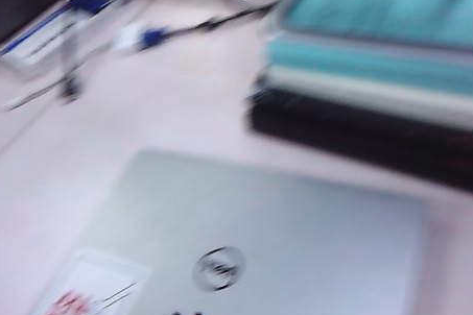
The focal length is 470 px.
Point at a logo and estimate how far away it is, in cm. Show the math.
Position in the image: (217, 268)
Edge pixels: (196, 278), (243, 259)
Apparent size = √((243 − 196)² + (278 − 259)²) = 51 px
Actual size ≈ 4.6 cm
Distance from the camera = focal length × actual size / apparent size = 470 × 4.6 / 51 = 42.4 cm
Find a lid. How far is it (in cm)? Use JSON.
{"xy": [292, 252], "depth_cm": 42.4}
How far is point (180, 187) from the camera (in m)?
0.506
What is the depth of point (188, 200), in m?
0.491
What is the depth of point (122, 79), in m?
0.693
